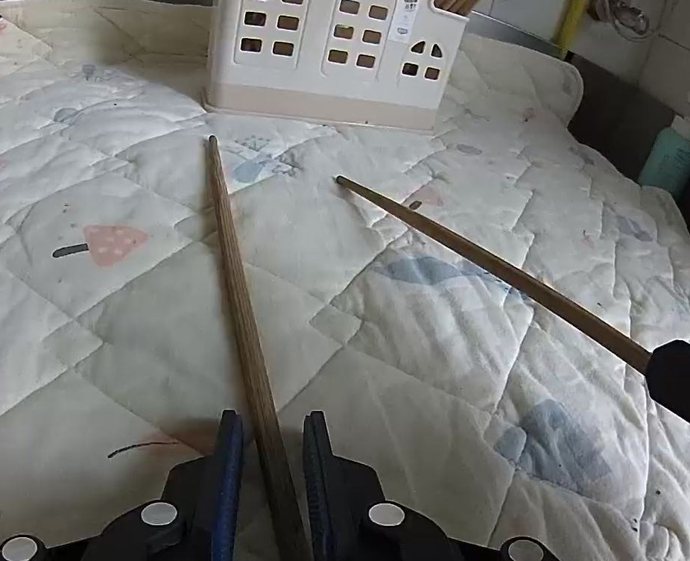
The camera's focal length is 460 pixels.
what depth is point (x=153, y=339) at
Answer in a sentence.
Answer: It's 138 millimetres away.
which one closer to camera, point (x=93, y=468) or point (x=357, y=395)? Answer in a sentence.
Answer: I'd say point (x=93, y=468).
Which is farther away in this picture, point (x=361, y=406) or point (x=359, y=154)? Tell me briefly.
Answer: Farther: point (x=359, y=154)
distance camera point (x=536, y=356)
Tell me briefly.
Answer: About 182 millimetres.
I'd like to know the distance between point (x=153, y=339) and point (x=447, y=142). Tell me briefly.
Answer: About 302 millimetres apart.
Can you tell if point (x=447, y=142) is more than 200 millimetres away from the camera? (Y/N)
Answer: Y.
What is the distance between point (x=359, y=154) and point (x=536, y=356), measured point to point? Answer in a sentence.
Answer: They're about 173 millimetres apart.
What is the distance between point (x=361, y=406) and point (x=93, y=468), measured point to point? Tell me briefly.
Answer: ~82 millimetres
